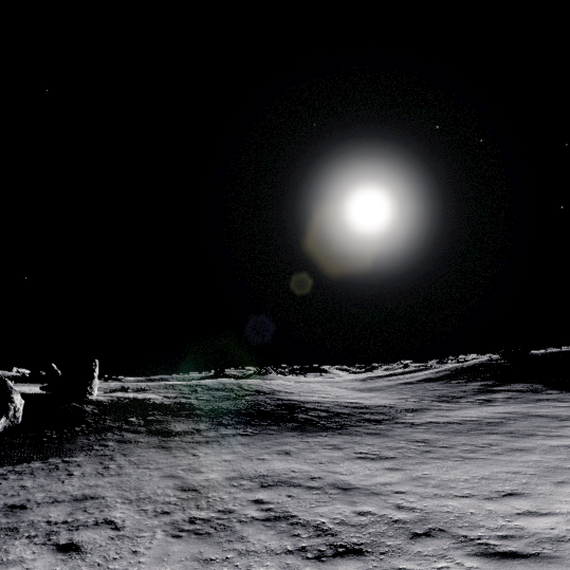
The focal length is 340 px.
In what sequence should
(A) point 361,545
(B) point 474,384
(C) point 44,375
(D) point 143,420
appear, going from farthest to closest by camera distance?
(C) point 44,375
(B) point 474,384
(D) point 143,420
(A) point 361,545

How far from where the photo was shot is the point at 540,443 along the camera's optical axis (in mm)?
10736

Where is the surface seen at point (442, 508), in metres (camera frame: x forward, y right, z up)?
(6.76, 3.27, -4.71)

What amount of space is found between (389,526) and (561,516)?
2.98m

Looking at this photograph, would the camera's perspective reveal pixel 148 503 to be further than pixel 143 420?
No

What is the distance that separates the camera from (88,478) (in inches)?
435

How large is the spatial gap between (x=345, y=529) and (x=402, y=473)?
3703 millimetres

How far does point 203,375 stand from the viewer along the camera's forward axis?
5044 cm

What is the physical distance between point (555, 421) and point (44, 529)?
58.9 feet

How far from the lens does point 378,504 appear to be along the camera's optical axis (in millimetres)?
7249

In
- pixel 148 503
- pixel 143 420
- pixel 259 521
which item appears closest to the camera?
pixel 259 521

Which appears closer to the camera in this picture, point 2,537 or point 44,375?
point 2,537

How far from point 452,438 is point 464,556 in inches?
333

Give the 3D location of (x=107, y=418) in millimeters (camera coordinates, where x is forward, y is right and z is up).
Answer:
(19952, -10785, -8295)

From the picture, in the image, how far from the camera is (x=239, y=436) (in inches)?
604

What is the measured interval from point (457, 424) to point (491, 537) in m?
10.2

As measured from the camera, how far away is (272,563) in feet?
17.5

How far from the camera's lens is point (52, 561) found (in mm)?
6061

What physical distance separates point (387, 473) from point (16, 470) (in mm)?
14252

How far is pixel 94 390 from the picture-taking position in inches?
952

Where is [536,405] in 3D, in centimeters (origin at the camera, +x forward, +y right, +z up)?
(1731, 1310, -647)

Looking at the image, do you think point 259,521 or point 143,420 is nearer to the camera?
point 259,521

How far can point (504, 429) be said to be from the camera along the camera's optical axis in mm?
13025
